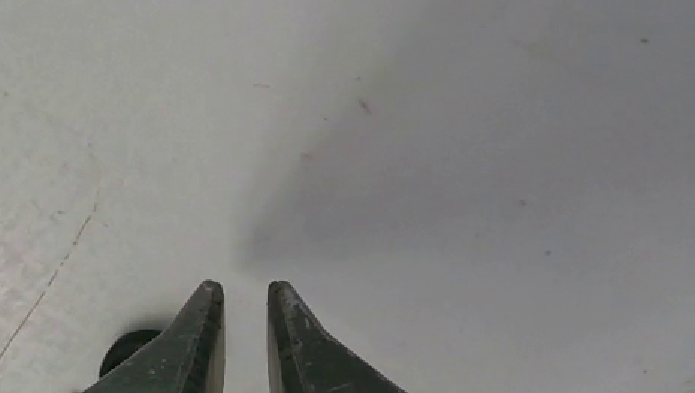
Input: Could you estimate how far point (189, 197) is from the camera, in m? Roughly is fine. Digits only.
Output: 0.15
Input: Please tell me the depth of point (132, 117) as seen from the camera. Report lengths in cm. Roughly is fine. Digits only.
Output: 14
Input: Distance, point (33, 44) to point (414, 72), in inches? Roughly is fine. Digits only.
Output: 3
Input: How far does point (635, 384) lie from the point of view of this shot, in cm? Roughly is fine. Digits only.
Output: 19
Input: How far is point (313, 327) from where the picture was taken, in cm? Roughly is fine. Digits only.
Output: 11
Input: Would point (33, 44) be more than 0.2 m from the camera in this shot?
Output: No
